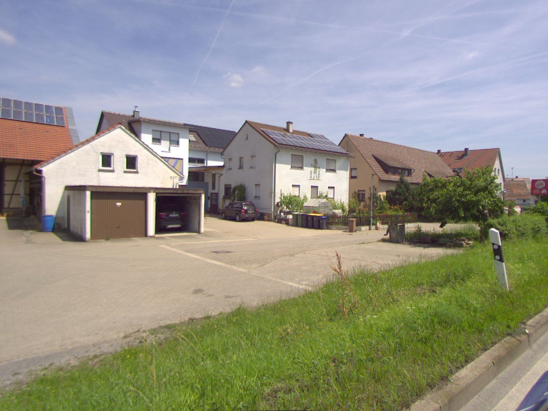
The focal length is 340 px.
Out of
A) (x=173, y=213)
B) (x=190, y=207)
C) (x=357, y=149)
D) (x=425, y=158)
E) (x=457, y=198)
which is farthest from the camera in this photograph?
(x=425, y=158)

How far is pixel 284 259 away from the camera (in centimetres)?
1199

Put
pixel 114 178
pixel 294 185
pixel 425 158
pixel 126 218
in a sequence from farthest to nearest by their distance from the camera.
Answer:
pixel 425 158 > pixel 294 185 > pixel 114 178 > pixel 126 218

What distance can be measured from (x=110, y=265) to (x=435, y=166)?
53.2m

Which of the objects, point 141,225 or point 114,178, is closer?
point 141,225

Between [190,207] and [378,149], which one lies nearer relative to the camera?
[190,207]

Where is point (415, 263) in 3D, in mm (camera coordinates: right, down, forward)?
(4038, 1592, 9583)

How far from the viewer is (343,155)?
3605 cm

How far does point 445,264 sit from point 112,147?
20.6m

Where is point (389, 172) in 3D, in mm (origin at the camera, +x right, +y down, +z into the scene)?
(14501, -3940, 41968)

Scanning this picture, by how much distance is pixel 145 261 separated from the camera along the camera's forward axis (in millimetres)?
11147

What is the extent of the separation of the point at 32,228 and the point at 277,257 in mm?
17193

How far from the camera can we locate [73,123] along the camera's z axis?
3444 cm

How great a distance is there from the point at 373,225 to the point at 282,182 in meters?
9.41

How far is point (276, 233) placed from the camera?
2226 cm

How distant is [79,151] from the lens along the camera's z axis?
21.0m

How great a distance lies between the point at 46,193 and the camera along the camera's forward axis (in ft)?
65.8

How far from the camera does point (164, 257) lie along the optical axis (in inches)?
480

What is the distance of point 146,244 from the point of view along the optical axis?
50.8ft

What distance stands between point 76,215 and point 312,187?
21267 mm

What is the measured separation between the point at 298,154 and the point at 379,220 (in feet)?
34.3

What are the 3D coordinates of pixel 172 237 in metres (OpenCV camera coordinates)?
(-5.30, 1.59, 17.98)

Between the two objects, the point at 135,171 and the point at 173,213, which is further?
the point at 135,171
